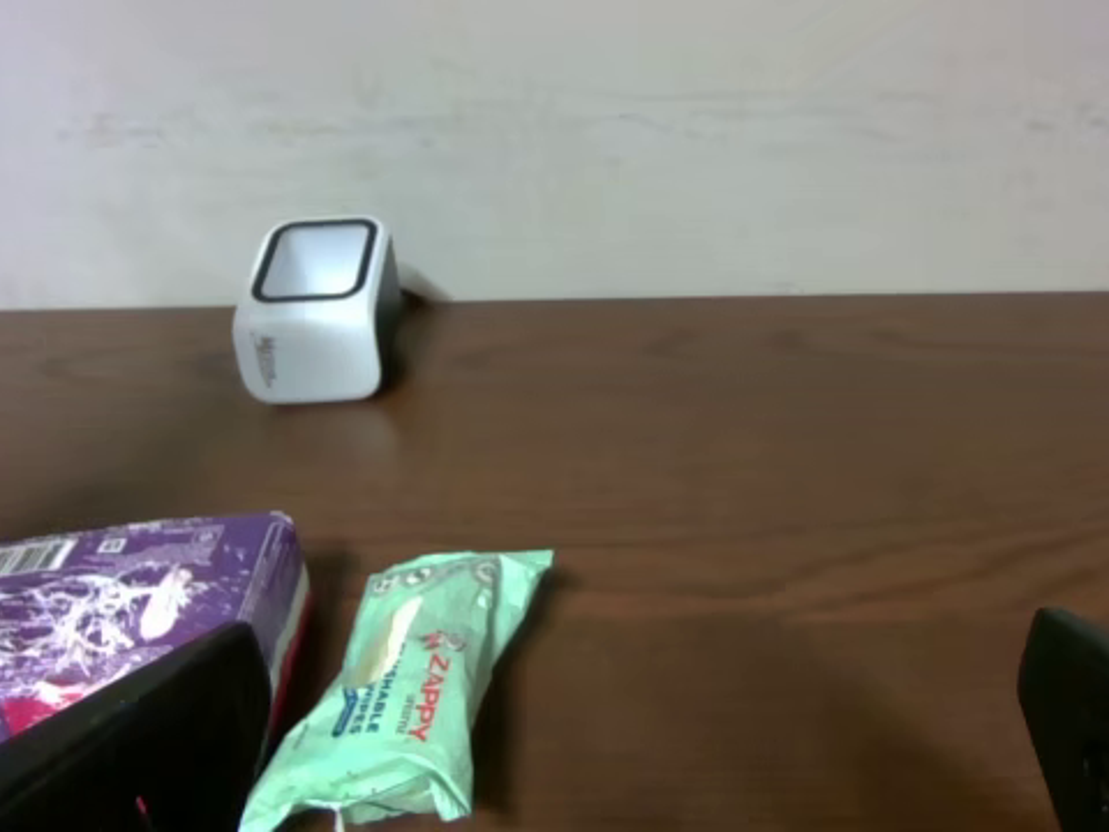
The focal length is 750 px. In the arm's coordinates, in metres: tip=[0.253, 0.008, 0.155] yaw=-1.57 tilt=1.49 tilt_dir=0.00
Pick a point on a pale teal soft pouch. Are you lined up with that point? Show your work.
Pale teal soft pouch: pixel (373, 761)
Where the gripper would land, going straight down: below the picture
Gap right in the picture ≈ -0.083 m
Gap up in the picture ≈ 0.077 m
Picture right, in the arm's axes = (cos(yaw), sin(yaw)) = (cos(-1.57), sin(-1.57)) = (0.001, -1.000)
Picture up, in the arm's axes = (-sin(yaw), cos(yaw)) = (1.000, 0.001)
Move = gap right × picture right + gap up × picture up = -0.083 × (0.001, -1.000) + 0.077 × (1.000, 0.001) = (0.077, 0.083) m
Target = tip + move = (0.253, 0.008) + (0.077, 0.083) = (0.330, 0.091) m
Distance to move = √(0.077² + 0.083²) = 0.113 m
Lined up (within 0.02 m)? 0.113 ≥ 0.02, so no
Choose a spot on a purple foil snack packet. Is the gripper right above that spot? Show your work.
Purple foil snack packet: pixel (45, 613)
Where the gripper would land, going straight down: below the picture
Gap right in the picture ≈ -0.201 m
Gap up in the picture ≈ 0.117 m
Picture right, in the arm's axes = (cos(yaw), sin(yaw)) = (cos(-1.57), sin(-1.57)) = (0.001, -1.000)
Picture up, in the arm's axes = (-sin(yaw), cos(yaw)) = (1.000, 0.001)
Move = gap right × picture right + gap up × picture up = -0.201 × (0.001, -1.000) + 0.117 × (1.000, 0.001) = (0.117, 0.201) m
Target = tip + move = (0.253, 0.008) + (0.117, 0.201) = (0.370, 0.209) m
Distance to move = √(0.117² + 0.201²) = 0.233 m
Lined up (within 0.02 m)? 0.233 ≥ 0.02, so no
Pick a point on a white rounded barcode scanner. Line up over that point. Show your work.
White rounded barcode scanner: pixel (317, 301)
Where the gripper would land, going straight down: below the picture
Gap right in the picture ≈ -0.196 m
Gap up in the picture ≈ 0.363 m
Picture right, in the arm's axes = (cos(yaw), sin(yaw)) = (cos(-1.57), sin(-1.57)) = (0.001, -1.000)
Picture up, in the arm's axes = (-sin(yaw), cos(yaw)) = (1.000, 0.001)
Move = gap right × picture right + gap up × picture up = -0.196 × (0.001, -1.000) + 0.363 × (1.000, 0.001) = (0.363, 0.196) m
Target = tip + move = (0.253, 0.008) + (0.363, 0.196) = (0.616, 0.204) m
Distance to move = √(0.363² + 0.196²) = 0.413 m
Lined up before the move (within 0.02 m)? 0.413 ≥ 0.02, so no
